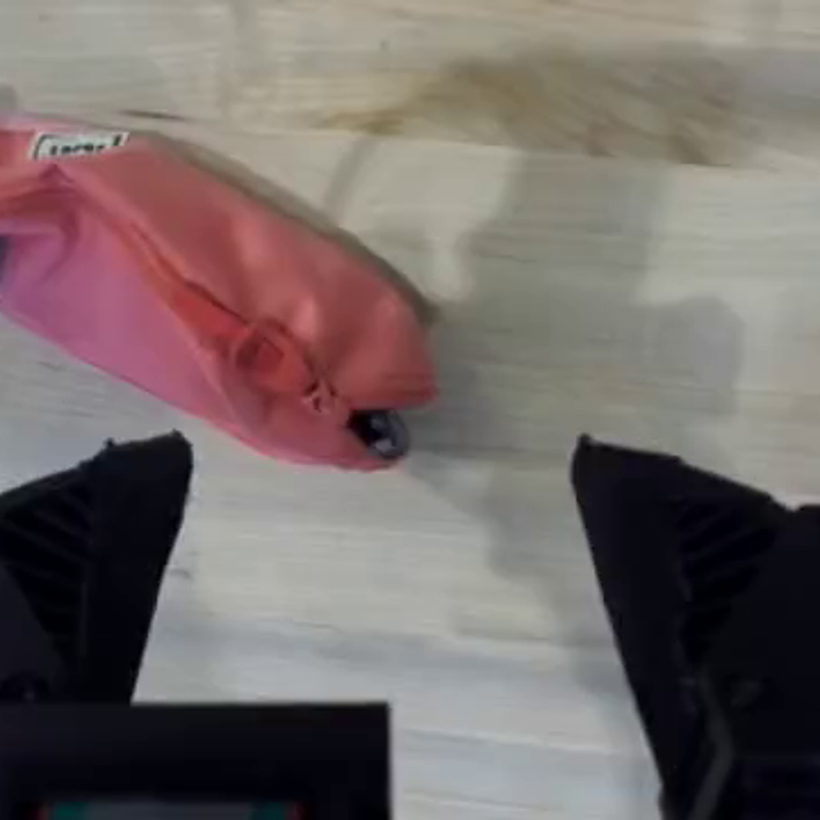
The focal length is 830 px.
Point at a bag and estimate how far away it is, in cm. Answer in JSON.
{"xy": [151, 269], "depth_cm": 28.5}
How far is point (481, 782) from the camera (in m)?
0.425
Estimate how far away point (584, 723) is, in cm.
41.3
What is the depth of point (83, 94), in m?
0.353
